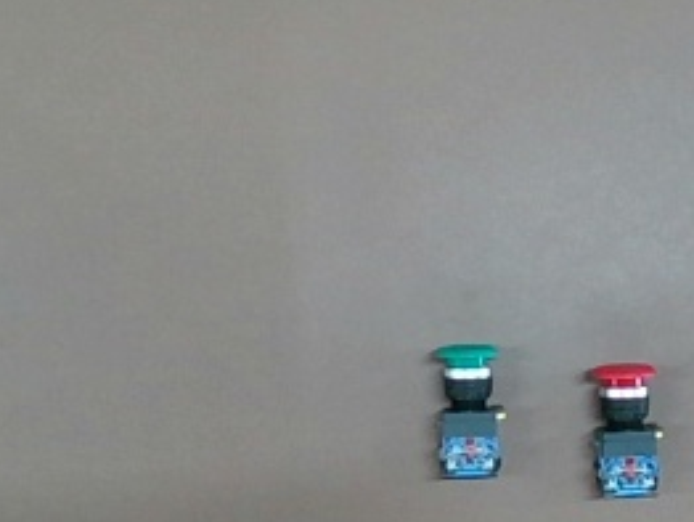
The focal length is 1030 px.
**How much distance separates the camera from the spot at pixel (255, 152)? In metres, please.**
0.644 m

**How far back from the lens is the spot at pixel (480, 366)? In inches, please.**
23.4 in

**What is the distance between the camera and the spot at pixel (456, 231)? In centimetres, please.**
62.8 cm

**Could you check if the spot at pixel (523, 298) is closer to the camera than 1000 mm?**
yes

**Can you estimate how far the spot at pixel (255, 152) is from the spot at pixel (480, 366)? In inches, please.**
7.5 in

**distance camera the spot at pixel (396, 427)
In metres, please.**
0.624 m

